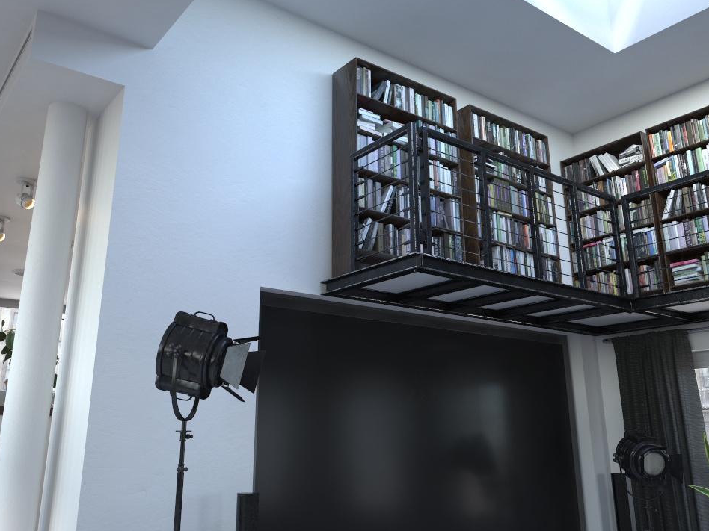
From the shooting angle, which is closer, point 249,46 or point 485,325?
point 249,46

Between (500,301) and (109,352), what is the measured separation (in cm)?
266

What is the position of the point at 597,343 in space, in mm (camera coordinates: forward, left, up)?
(6340, -2289, -738)

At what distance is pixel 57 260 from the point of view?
12.7 ft

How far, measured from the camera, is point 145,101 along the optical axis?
13.0 feet

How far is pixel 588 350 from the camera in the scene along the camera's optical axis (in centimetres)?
624

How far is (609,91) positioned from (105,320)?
15.7ft

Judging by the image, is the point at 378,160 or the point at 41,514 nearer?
the point at 41,514

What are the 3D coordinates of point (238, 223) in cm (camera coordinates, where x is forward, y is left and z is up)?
(419, 74, 27)

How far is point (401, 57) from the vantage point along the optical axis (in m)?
5.43

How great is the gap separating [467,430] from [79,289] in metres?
3.04

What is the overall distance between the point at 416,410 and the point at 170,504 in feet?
6.51

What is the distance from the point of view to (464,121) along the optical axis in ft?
17.9

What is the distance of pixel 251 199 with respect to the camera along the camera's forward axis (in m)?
4.29

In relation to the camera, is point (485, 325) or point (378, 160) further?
point (485, 325)

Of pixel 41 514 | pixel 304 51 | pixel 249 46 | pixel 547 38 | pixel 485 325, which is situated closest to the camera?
pixel 41 514

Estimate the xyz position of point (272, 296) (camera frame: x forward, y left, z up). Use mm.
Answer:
(4376, 540, -201)

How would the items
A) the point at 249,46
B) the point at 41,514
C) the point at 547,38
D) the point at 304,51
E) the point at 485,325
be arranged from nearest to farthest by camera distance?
the point at 41,514, the point at 249,46, the point at 304,51, the point at 547,38, the point at 485,325

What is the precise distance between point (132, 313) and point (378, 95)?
2.39 meters

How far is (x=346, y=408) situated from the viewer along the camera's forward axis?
4.57 meters

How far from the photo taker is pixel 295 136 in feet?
15.2

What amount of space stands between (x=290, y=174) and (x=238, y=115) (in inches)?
20.7

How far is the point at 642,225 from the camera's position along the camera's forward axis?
5.83 meters
